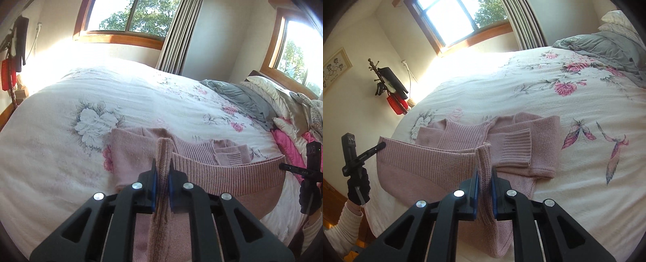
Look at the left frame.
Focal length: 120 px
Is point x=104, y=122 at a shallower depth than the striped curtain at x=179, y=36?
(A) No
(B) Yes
B
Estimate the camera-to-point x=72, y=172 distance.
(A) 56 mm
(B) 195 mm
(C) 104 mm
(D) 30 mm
B
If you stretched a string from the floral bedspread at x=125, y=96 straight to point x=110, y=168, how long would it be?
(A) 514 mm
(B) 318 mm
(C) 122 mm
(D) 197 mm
B
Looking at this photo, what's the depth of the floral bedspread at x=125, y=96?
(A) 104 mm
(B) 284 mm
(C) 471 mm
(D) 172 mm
C
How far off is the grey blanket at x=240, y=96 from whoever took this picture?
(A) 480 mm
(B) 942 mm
B
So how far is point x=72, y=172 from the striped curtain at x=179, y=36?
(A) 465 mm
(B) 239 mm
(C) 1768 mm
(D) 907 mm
C
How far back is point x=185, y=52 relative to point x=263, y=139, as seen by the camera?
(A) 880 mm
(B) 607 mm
A
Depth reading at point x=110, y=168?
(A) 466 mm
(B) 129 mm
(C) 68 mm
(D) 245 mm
D
